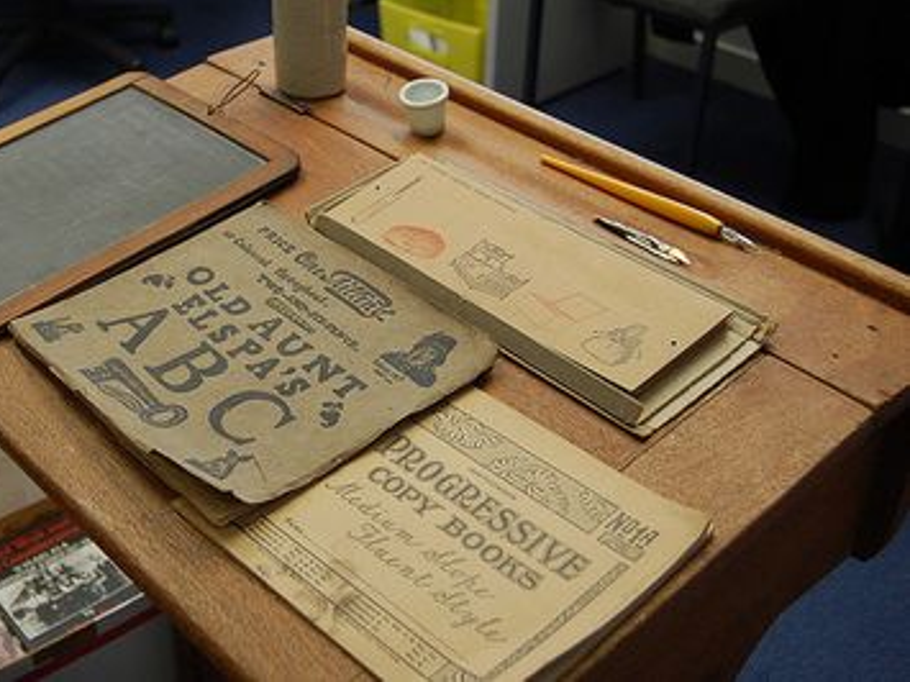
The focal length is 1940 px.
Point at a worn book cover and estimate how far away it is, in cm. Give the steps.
Pixel: (252, 355)
Edges: (21, 344), (493, 355)
Size in pixels = sqrt((493 - 21)**2 + (355 - 344)**2) = 472 px
Real size ~ 25.2 cm
Distance from the camera = focal length * real size / size in pixels = 1940 * 25.2 / 472 = 103.6 cm
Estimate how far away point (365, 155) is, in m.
1.222
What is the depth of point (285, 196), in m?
1.176
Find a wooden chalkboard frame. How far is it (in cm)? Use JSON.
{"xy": [47, 288], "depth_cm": 109.7}
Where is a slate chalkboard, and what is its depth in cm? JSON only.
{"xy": [26, 219], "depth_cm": 115.8}
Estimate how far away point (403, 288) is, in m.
1.081
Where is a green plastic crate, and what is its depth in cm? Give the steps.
Pixel: (442, 19)
Edges: (380, 26), (485, 11)
Size in pixels = sqrt((485 - 380)**2 + (26 - 11)**2) = 106 px
Real size ~ 13.7 cm
Distance from the camera = focal length * real size / size in pixels = 1940 * 13.7 / 106 = 250.7 cm
